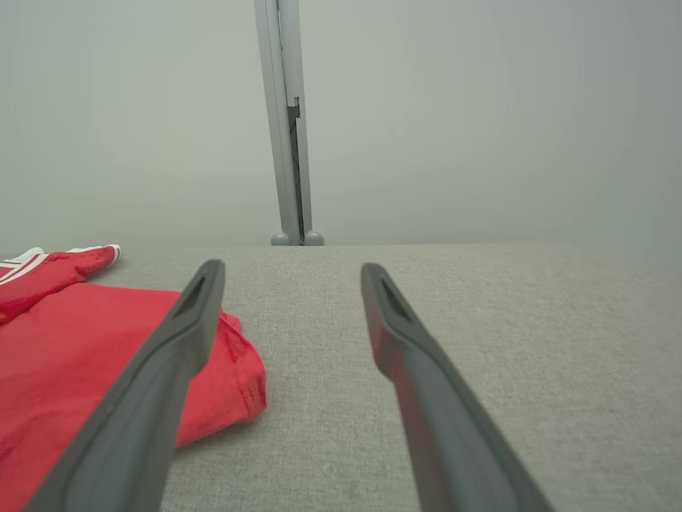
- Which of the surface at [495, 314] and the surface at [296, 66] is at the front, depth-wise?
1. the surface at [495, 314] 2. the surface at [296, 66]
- 1. the surface at [495, 314]
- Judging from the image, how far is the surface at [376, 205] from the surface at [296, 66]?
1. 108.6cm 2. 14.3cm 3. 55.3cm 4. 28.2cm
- 4. 28.2cm
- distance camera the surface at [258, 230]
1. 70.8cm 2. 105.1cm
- 1. 70.8cm
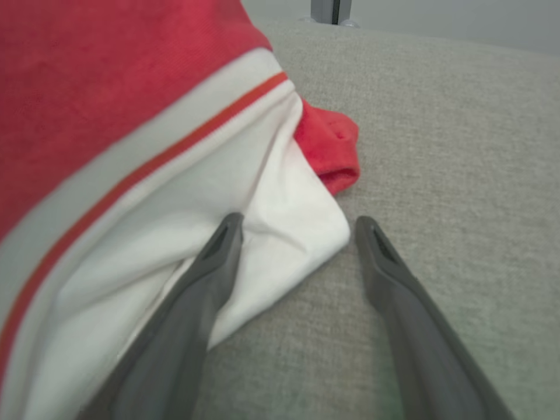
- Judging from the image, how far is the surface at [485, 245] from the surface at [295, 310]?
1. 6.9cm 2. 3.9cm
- 1. 6.9cm
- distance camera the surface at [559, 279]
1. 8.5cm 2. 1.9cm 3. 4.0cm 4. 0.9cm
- 1. 8.5cm
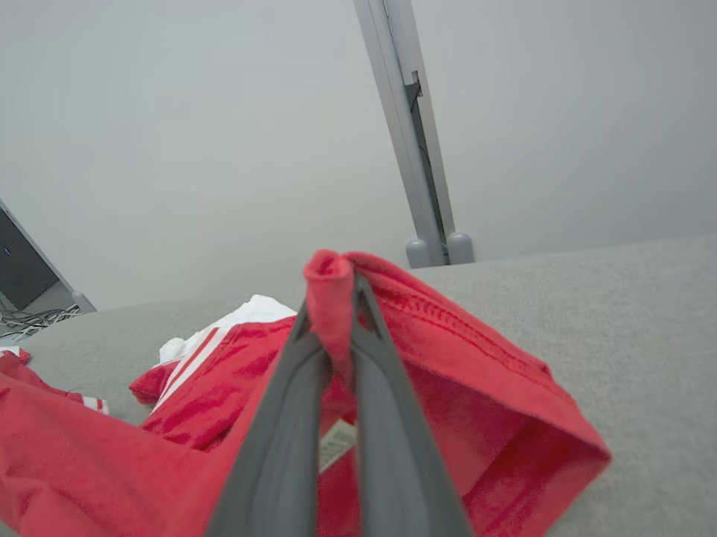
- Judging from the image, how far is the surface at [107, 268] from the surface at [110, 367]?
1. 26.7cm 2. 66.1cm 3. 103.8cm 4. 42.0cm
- 2. 66.1cm
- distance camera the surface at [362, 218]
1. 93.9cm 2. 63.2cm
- 2. 63.2cm
